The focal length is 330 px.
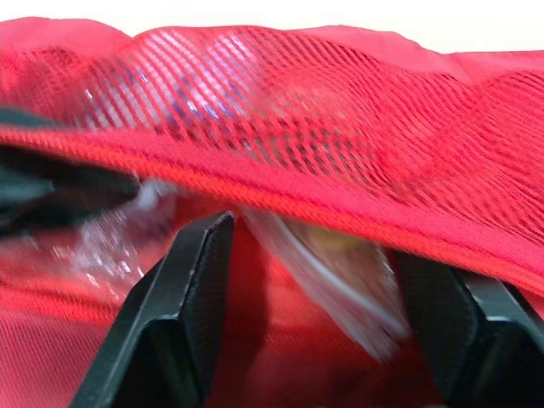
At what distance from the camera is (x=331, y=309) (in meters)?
0.094

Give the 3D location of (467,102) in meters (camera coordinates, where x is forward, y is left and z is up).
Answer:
(0.092, -0.054, 0.029)

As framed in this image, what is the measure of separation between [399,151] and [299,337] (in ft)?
0.192

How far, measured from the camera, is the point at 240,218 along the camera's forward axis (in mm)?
98

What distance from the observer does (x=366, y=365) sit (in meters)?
0.090

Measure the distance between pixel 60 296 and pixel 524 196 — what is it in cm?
12.6

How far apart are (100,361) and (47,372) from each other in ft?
0.166

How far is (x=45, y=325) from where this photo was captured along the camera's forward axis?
9.4cm

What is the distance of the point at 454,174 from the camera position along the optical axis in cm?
8.0

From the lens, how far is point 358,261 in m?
0.089

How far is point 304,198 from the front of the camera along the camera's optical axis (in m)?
0.061

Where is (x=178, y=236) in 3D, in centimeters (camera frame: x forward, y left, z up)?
(7.4, 2.1, -0.7)

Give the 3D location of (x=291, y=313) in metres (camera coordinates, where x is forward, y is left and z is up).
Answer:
(0.098, -0.006, -0.032)

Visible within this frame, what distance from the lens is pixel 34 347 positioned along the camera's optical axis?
92 millimetres

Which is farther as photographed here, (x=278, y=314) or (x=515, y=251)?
(x=278, y=314)

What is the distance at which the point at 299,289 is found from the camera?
9.8 centimetres

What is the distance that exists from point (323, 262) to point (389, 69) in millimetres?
58

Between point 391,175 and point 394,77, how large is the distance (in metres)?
0.034

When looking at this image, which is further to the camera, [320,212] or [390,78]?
[390,78]

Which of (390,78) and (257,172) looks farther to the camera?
(390,78)

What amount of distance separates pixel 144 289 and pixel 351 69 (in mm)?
76
